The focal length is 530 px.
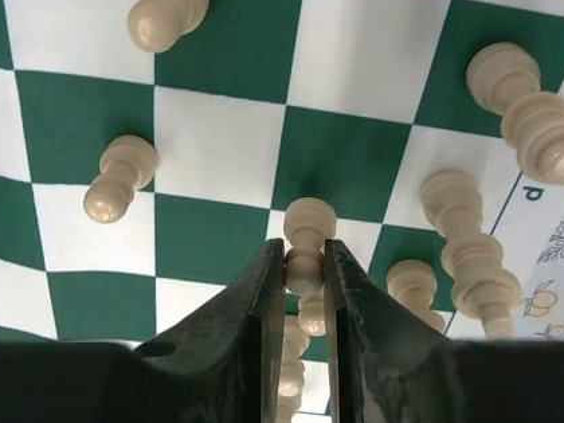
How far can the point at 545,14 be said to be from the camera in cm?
12.9

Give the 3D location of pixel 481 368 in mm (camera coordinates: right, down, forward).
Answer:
(12, 10, 32)

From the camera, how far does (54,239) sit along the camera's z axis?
0.180 metres

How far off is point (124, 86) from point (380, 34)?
0.071 meters

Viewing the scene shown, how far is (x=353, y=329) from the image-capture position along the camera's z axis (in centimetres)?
8.6

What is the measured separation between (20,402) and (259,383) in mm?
52

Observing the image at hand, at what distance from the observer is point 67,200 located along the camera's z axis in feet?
0.558

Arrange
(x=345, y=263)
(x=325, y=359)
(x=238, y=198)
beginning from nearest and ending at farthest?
(x=345, y=263) → (x=238, y=198) → (x=325, y=359)

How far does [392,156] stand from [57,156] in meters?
0.101

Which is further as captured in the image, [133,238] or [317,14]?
[133,238]

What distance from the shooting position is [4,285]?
0.196 meters

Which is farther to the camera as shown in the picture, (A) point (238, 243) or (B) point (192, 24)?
(A) point (238, 243)

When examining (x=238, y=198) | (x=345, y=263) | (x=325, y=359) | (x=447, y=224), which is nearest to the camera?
(x=345, y=263)

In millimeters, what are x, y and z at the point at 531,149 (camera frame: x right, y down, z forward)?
(51, -13, 104)

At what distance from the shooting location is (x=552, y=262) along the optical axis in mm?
181

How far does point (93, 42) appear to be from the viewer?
13.9cm

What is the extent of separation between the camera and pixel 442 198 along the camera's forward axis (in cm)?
15.3

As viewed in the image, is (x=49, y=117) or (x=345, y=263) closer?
(x=345, y=263)

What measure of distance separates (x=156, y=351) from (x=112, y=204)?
73mm

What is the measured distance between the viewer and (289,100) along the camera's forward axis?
0.147m

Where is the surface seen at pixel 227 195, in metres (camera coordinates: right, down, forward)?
(-0.017, -0.005, 0.168)

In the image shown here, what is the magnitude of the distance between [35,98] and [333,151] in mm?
86

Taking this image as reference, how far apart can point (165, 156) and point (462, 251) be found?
9.0 centimetres
